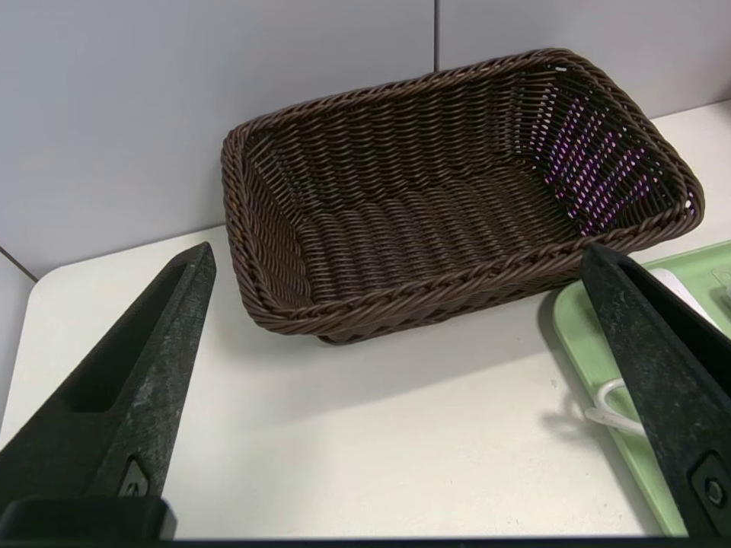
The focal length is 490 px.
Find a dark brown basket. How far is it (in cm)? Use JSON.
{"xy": [426, 191], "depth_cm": 45.2}
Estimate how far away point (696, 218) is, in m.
0.293
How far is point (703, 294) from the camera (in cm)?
36.4
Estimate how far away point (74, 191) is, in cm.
40.5
